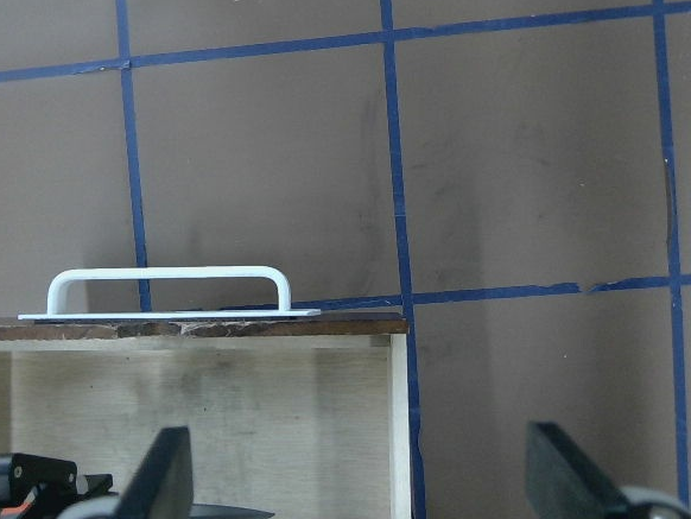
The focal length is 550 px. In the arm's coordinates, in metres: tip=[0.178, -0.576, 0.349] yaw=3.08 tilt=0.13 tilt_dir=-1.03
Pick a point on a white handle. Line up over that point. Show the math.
White handle: at (58, 288)
Spot straight below the gripper: (355, 333)
Gap right in the image ≈ -0.202 m
Gap up in the image ≈ 0.027 m
Image right, in the arm's axes = (cos(yaw), sin(yaw)) = (cos(3.08), sin(3.08)) = (-0.998, 0.062)
Image up, in the arm's axes = (-sin(yaw), cos(yaw)) = (-0.062, -0.998)
Move = gap right × image right + gap up × image up = -0.202 × (-0.998, 0.062) + 0.027 × (-0.062, -0.998) = (0.200, -0.039) m
Goal = tip + move = (0.178, -0.576) + (0.200, -0.039) = (0.378, -0.615) m
Distance to move = √(0.200² + (-0.039)²) = 0.204 m
Lined up already (within 0.02 m)? 0.204 ≥ 0.02, so no
